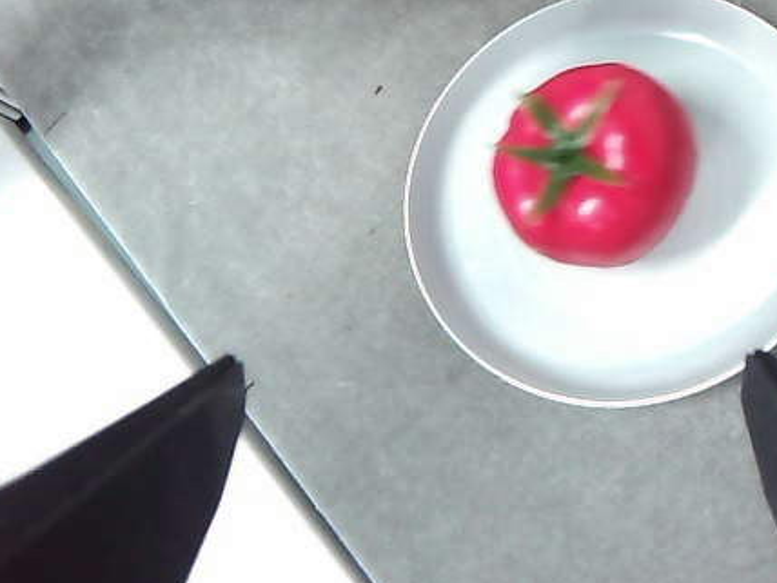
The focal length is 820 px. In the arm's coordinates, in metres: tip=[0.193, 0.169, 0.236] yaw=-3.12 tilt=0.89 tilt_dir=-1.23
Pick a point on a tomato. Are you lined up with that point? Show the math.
Tomato: at (594, 166)
Going straight down, the gripper lands at: (696, 507)
Gap right in the picture ~ -0.018 m
Gap up in the picture ~ 0.114 m
Picture right, in the arm's axes = (cos(yaw), sin(yaw)) = (cos(-3.12), sin(-3.12)) = (-1.000, -0.022)
Picture up, in the arm's axes = (-sin(yaw), cos(yaw)) = (0.022, -1.000)
Move = gap right * picture right + gap up * picture up = -0.018 * (-1.000, -0.022) + 0.114 * (0.022, -1.000) = (0.021, -0.114) m
New position = tip + move = (0.193, 0.169) + (0.021, -0.114) = (0.214, 0.055) m
Distance to move = sqrt(0.021**2 + (-0.114)**2) = 0.116 m
Lined up (within 0.02 m)? 0.116 >= 0.02, so no
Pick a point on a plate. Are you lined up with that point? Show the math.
Plate: at (654, 329)
Going straight down, the gripper lands at: (696, 507)
Gap right in the picture ~ -0.009 m
Gap up in the picture ~ 0.065 m
Picture right, in the arm's axes = (cos(yaw), sin(yaw)) = (cos(-3.12), sin(-3.12)) = (-1.000, -0.022)
Picture up, in the arm's axes = (-sin(yaw), cos(yaw)) = (0.022, -1.000)
Move = gap right * picture right + gap up * picture up = -0.009 * (-1.000, -0.022) + 0.065 * (0.022, -1.000) = (0.010, -0.065) m
New position = tip + move = (0.193, 0.169) + (0.010, -0.065) = (0.203, 0.104) m
Distance to move = sqrt(0.010**2 + (-0.065)**2) = 0.066 m
Lined up (within 0.02 m)? 0.066 >= 0.02, so no
